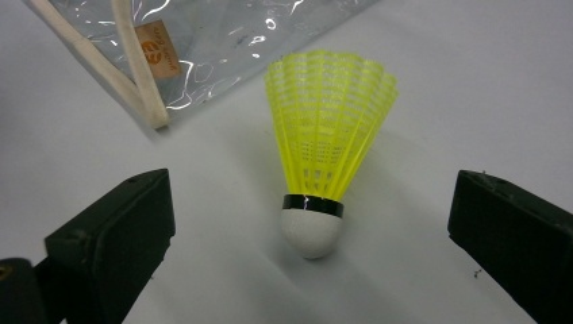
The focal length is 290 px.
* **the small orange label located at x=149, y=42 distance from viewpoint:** 16.5 centimetres.
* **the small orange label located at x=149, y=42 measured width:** 1.7 centimetres.
